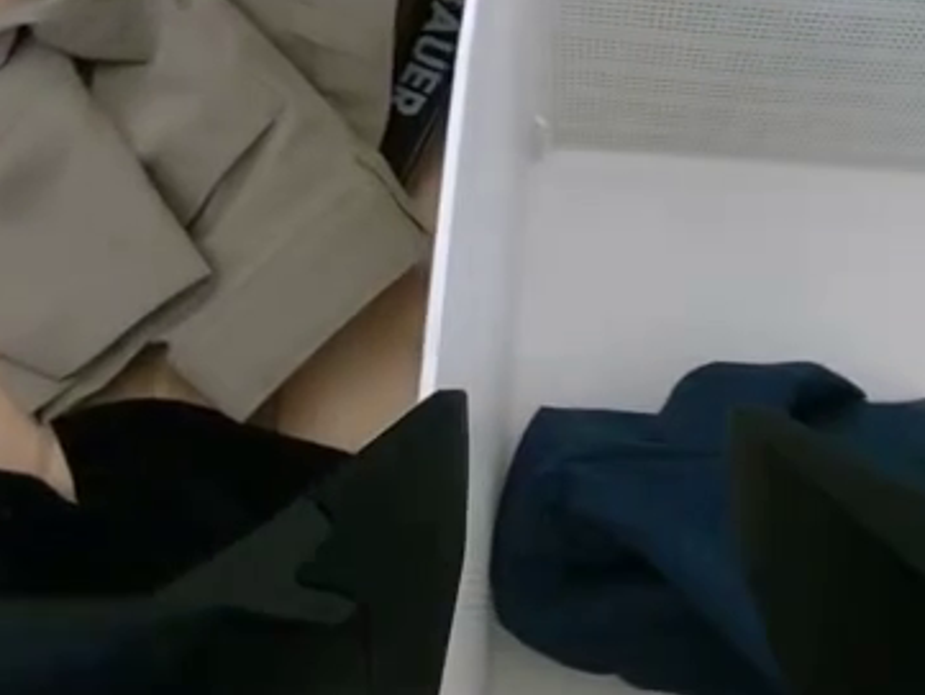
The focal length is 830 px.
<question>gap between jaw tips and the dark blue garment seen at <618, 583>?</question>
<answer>about 223 mm</answer>
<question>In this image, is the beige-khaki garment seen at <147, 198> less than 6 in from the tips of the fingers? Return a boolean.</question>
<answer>false</answer>
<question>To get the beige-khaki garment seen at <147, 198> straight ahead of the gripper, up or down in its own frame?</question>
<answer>down</answer>
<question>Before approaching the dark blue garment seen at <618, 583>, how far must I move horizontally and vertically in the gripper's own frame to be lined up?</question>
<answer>right: 26 mm and down: 156 mm</answer>
